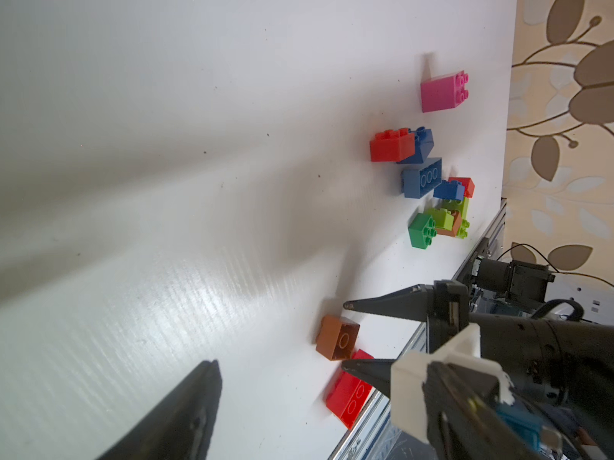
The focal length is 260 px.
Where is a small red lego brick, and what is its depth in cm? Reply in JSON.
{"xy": [348, 396], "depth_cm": 25.4}
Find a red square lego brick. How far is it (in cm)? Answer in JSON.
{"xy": [466, 181], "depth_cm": 39.0}
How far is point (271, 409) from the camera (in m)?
0.210
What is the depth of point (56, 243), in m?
0.109
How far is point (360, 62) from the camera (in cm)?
22.5
